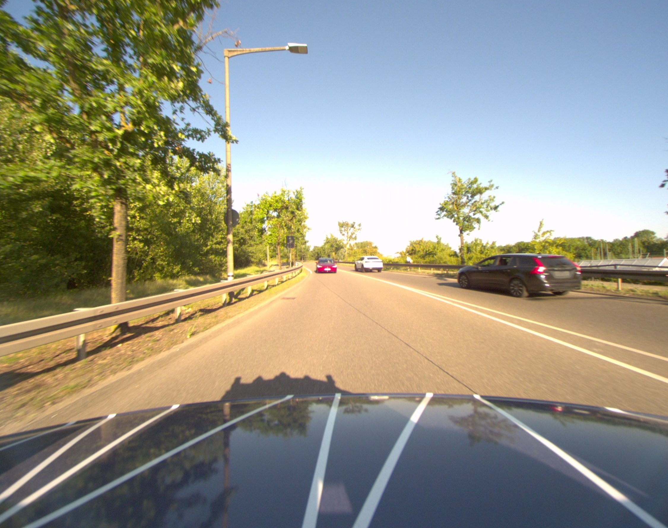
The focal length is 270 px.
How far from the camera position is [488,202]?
1664cm

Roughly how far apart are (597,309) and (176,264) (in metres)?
17.8

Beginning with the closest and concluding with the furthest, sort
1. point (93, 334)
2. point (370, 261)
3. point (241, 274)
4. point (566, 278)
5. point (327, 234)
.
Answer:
point (93, 334) → point (566, 278) → point (241, 274) → point (370, 261) → point (327, 234)

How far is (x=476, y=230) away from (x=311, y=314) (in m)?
16.0

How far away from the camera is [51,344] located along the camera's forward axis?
3.21 meters

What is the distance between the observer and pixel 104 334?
380cm

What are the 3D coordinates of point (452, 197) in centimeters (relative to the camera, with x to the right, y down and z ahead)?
(768, -430, 1717)

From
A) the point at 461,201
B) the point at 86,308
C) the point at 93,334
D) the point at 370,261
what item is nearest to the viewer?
the point at 93,334

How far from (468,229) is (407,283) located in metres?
6.39

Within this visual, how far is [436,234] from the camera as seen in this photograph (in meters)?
33.7

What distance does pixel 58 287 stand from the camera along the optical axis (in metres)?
9.20

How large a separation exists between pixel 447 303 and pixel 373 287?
18.1 feet

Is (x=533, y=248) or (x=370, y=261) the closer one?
(x=533, y=248)

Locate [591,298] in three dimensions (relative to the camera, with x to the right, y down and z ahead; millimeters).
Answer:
(6578, 885, 6769)

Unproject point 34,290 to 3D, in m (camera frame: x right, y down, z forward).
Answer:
(-9.23, 0.81, 8.57)

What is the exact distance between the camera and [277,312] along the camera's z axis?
8.34 meters

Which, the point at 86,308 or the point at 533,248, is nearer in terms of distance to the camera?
the point at 86,308

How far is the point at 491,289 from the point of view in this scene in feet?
32.5

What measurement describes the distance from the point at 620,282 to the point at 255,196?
52.8 ft

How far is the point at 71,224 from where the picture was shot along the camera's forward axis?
11071mm

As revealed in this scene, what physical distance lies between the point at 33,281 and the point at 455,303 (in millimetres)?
13110

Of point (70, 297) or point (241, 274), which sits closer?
point (70, 297)

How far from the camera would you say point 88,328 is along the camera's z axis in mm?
3567
